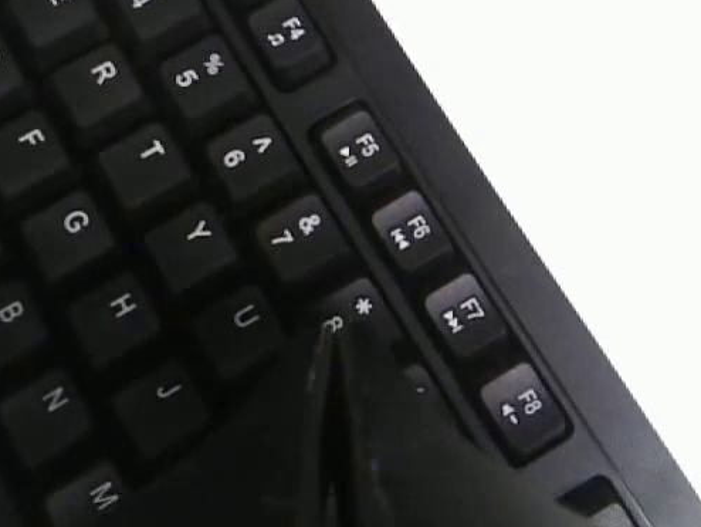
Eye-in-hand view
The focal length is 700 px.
Q1. Is point [230, 320] less than 0.055 m out from the lens? (yes/no)
A1. no

Q2. Estimate depth: point [572, 335]. (in meters)
A2. Relative to the camera, point [572, 335] sits at a depth of 0.137 m.

Q3. Of point [230, 310] and point [507, 84], which has the smaller depth?
A3. Between point [230, 310] and point [507, 84], the lens is nearest to point [230, 310].

